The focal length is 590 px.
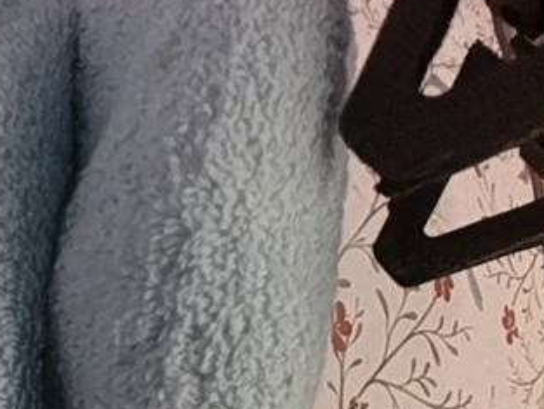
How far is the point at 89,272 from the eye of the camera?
0.09 meters

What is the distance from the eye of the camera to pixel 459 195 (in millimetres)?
267

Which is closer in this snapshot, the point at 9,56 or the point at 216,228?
the point at 216,228

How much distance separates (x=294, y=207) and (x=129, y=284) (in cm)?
2.8

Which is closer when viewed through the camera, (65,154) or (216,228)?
(216,228)

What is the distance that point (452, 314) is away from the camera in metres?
0.23

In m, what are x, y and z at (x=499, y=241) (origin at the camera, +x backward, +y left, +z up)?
(-0.148, -0.060, -0.009)

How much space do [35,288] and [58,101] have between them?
0.04 m

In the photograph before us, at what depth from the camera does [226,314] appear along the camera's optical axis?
0.08 meters

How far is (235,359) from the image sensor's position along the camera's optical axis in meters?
0.08

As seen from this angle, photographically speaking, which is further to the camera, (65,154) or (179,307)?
(65,154)

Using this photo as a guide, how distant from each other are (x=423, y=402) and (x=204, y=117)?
14.7 centimetres

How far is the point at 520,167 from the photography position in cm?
34.6

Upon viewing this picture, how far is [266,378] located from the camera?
81mm

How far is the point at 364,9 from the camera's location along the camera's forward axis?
0.27 metres

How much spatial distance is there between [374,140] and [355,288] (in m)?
0.10

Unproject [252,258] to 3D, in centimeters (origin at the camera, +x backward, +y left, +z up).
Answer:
(-8.5, 0.3, -0.8)

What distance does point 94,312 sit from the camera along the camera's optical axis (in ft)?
0.28

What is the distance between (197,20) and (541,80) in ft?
0.19

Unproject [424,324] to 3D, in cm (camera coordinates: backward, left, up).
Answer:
(-21.0, -5.7, -4.3)
